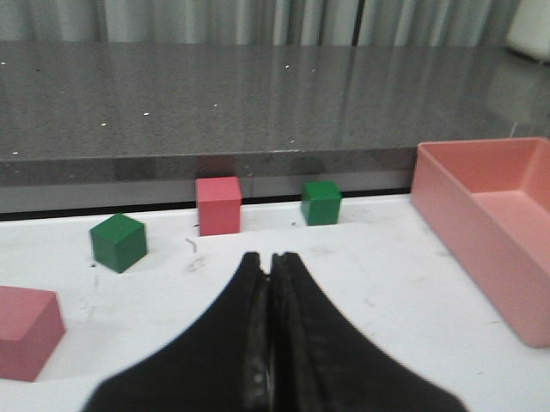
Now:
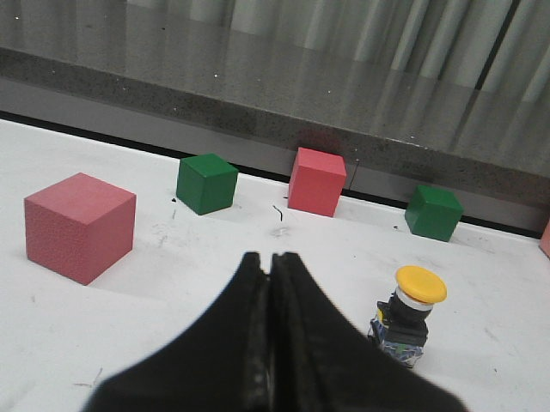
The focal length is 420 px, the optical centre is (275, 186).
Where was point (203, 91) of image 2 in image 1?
[92, 152]
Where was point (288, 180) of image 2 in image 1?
[195, 206]
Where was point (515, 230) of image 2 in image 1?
[393, 192]
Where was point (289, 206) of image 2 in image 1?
[200, 234]
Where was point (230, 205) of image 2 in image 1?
[147, 252]
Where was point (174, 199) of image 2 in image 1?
[93, 264]
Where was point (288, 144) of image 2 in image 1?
[186, 177]
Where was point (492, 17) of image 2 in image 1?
out of view
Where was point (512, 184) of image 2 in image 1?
[379, 160]
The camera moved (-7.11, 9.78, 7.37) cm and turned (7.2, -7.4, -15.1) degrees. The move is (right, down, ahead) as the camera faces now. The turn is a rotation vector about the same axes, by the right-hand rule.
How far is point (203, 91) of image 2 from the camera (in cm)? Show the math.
In image 1: (92, 152)
Lens distortion: small
Corrected for the turn = (92, 152) rotated by (-7.2, 7.4, 15.1) degrees = (162, 167)
Parallax in y = 167 - 91 = 76 px
Pixels from centre = 167 - 186 = -19 px
Depth = (focal length * move down - pixels from centre * move ahead) / parallax = (420 * 9.78 - (-19) * 7.37) / 76 = (4107.6 - (-140.03)) / 76 = 4247.63 / 76 = 55.9 cm
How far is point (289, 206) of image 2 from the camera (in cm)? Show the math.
In image 1: (200, 234)
Lens distortion: small
Corrected for the turn = (200, 234) rotated by (-7.2, 7.4, 15.1) degrees = (237, 272)
Parallax in y = 272 - 206 = 66 px
Pixels from centre = 272 - 186 = 86 px
Depth = (focal length * move down - pixels from centre * move ahead) / parallax = (420 * 9.78 - 86 * 7.37) / 66 = (4107.6 - 633.82) / 66 = 3473.78 / 66 = 52.6 cm
